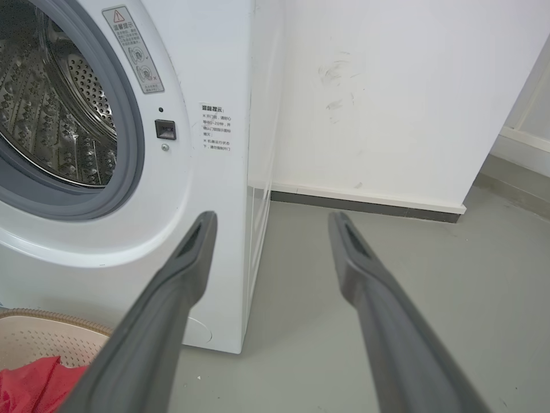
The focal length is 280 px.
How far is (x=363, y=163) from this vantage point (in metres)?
0.940

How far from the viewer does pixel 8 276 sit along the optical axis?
1.669 feet

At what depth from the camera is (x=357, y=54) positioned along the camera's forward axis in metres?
0.759

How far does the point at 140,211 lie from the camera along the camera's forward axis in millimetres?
400

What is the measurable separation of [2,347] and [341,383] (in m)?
0.636

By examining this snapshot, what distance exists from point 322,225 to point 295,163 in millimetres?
232

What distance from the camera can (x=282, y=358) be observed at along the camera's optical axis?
1.971 feet

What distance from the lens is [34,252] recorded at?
0.460 metres

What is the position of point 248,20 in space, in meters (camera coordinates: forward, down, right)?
(0.236, -0.158, -0.023)

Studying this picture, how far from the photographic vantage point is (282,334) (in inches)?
25.33

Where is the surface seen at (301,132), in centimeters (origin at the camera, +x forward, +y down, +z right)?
(90.6, -23.8, 8.2)

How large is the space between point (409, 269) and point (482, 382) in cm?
31.9

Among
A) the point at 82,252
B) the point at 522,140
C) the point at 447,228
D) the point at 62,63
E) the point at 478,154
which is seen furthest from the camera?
the point at 522,140

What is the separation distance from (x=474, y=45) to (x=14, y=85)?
1065 mm

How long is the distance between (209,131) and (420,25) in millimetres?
702

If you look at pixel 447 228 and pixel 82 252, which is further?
pixel 447 228

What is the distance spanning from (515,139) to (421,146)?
756 mm

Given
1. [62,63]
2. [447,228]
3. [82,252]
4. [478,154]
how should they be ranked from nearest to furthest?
[82,252]
[62,63]
[478,154]
[447,228]

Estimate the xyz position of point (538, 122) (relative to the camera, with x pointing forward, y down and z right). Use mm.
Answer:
(1193, -360, 1131)

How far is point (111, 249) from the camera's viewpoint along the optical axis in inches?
17.72

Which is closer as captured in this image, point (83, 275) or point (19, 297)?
point (83, 275)

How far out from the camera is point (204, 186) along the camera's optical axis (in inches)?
13.28

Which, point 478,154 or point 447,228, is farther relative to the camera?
point 447,228
